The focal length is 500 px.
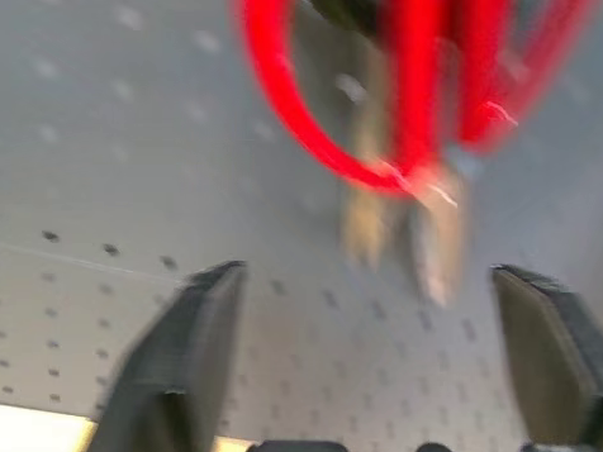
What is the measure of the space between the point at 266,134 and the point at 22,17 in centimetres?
8.3

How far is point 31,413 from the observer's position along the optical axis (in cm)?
28.8

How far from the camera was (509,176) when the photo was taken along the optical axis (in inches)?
7.69

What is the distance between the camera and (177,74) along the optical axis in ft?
0.57

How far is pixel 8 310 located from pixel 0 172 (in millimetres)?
79

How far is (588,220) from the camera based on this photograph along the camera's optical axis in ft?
0.68

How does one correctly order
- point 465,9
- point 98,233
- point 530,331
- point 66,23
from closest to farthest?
point 530,331 < point 465,9 < point 66,23 < point 98,233

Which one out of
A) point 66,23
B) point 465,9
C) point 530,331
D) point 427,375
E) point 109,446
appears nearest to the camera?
point 109,446

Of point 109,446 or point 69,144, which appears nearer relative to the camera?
point 109,446

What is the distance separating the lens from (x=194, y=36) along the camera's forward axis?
165 mm

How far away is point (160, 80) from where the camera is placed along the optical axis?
0.572 ft

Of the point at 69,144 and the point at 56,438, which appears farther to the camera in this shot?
the point at 56,438

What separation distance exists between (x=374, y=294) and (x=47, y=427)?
20.3cm

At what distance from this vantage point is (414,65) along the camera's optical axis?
132 mm

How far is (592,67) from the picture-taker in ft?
0.55

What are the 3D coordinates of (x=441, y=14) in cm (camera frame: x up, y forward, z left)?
(5.3, 12.5, -3.5)

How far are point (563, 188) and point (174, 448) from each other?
179 millimetres

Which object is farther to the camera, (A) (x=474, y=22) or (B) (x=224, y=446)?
(B) (x=224, y=446)

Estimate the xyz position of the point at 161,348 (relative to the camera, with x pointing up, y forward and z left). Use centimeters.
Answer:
(-2.2, 9.2, 2.6)

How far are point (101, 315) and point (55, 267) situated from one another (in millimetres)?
33

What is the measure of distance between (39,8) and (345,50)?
95 mm

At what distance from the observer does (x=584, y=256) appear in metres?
0.22

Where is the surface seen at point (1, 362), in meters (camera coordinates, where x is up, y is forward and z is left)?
(-0.071, 0.263, 0.155)
